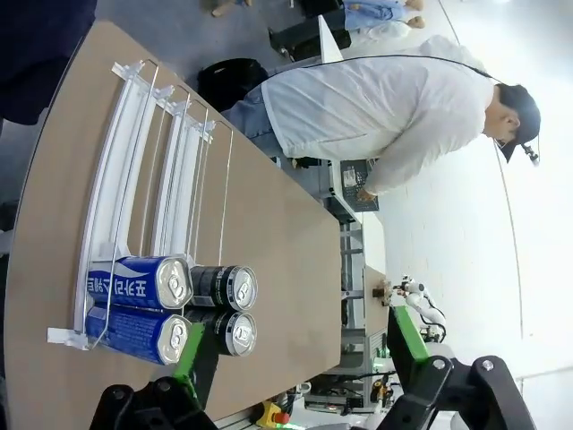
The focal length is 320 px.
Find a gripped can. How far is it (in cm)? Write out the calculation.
Position in the image: (219, 286)
Edges: (223, 266), (223, 306)
Size in pixels = 306 - 266 = 40 px
True size ≈ 4.8 cm
Distance = focal length × true size / size in pixels = 320 × 4.8 / 40 = 38.4 cm
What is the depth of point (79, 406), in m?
0.288
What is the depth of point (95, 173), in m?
0.354
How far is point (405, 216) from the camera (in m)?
4.374
